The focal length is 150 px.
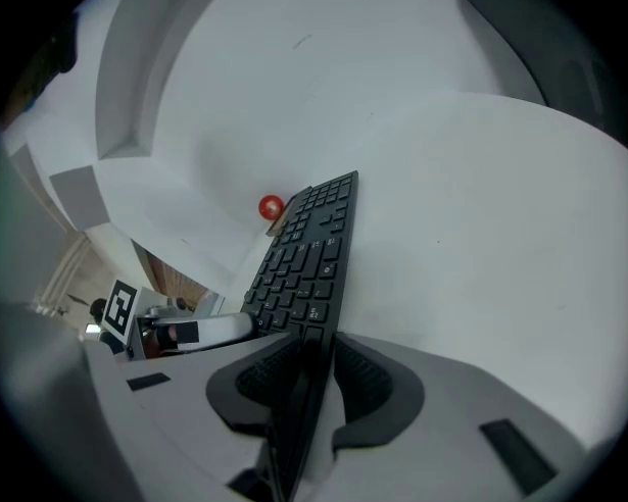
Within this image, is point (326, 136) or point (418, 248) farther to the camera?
point (326, 136)

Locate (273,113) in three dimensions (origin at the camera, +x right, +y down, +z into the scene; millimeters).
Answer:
(-104, -352, 314)

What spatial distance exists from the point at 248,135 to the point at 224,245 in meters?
0.397

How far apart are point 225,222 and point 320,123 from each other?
1.650 feet

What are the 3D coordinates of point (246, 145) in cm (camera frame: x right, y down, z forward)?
(-19.7, -31.1, 38.3)

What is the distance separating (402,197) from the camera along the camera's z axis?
154mm

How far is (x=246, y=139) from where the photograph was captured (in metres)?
0.369

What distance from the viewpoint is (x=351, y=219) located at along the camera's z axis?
157 mm

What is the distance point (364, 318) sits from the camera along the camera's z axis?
11.3cm

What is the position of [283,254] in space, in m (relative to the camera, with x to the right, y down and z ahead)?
(-0.034, 0.004, 0.170)

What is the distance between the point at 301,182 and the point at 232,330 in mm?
439

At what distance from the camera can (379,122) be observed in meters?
0.297

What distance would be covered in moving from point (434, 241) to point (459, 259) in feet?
0.083

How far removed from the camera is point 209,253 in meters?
0.503

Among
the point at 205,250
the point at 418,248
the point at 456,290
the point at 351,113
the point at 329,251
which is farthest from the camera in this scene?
the point at 205,250

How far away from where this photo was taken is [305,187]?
1.524 ft

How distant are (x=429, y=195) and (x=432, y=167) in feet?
0.158

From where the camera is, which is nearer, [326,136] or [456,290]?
[456,290]

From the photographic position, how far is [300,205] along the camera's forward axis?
225 millimetres

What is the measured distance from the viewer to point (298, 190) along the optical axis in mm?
476

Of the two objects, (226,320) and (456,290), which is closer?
(456,290)

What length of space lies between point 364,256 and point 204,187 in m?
0.644

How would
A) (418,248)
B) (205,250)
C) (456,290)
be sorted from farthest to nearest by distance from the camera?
(205,250)
(418,248)
(456,290)
